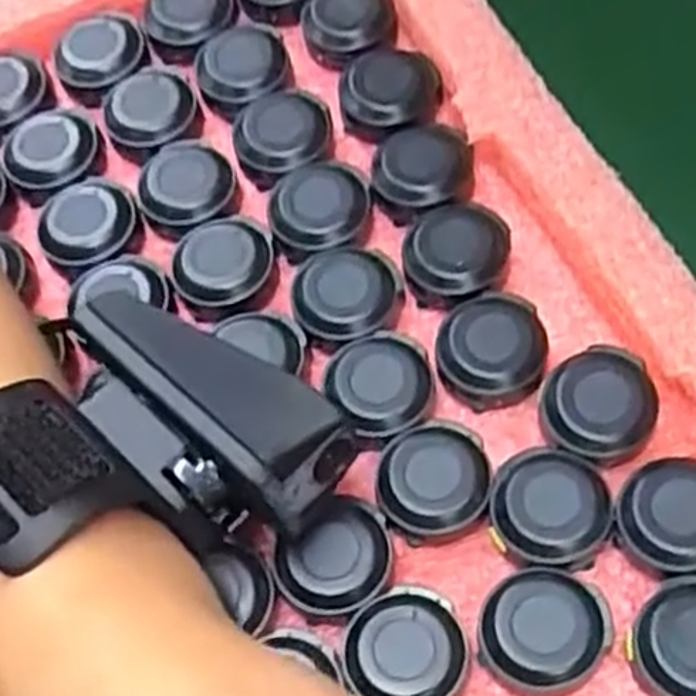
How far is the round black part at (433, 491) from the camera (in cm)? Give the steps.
Edge pixels: (433, 423), (433, 543)
Real size ≈ 3.0 cm
Apparent size = 543 − 423 = 120 px
Focal length ≈ 1010 px
Distance from the camera = focal length × real size ÷ apparent size = 1010 × 3.0 ÷ 120 = 25.2 cm
